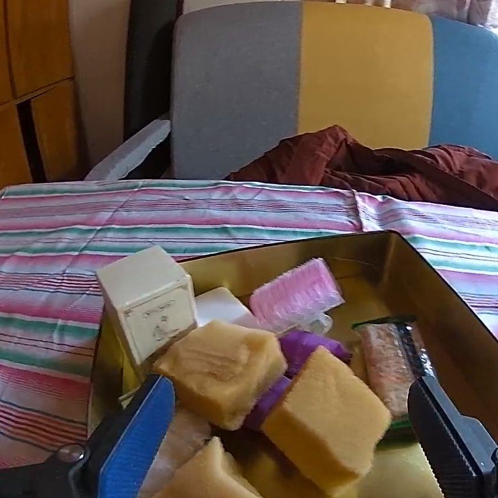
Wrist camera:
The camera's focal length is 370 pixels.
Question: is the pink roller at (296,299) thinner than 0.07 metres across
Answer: Yes.

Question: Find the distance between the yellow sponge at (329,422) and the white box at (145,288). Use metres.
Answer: 0.133

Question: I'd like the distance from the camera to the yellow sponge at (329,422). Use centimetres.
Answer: 18.7

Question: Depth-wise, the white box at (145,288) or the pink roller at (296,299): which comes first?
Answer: white box

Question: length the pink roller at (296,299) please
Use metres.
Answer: 0.066

